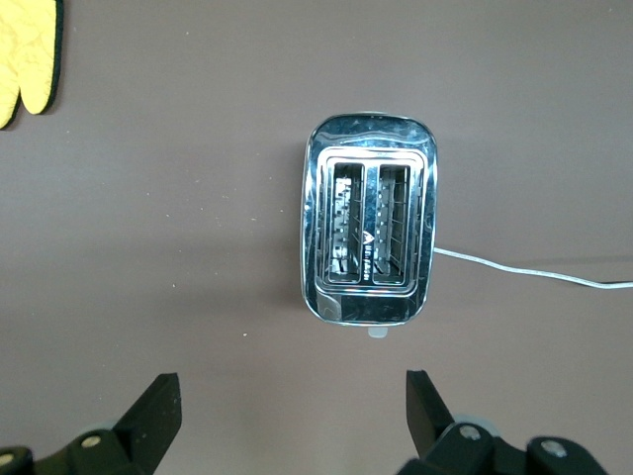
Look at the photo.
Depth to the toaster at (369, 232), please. Roughly 44.0 cm from the viewpoint.
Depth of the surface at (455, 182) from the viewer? Roughly 61.2 cm from the viewpoint.
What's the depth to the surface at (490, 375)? That's 64.9 cm.
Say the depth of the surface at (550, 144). Roughly 60.3 cm from the viewpoint.
